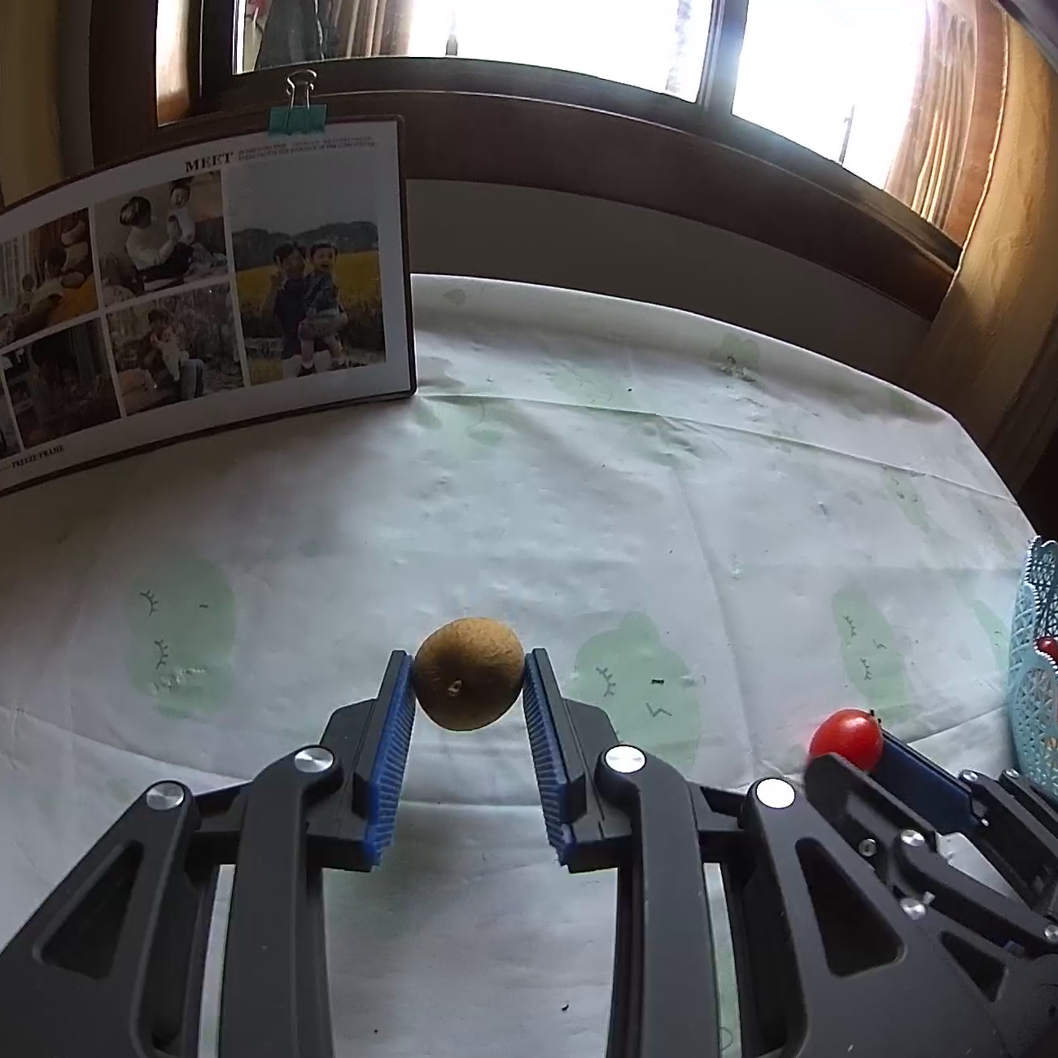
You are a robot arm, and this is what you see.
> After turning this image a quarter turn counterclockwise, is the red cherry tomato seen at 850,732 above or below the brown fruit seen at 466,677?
Above.
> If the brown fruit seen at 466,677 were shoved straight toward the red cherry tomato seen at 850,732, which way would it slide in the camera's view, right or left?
Right.
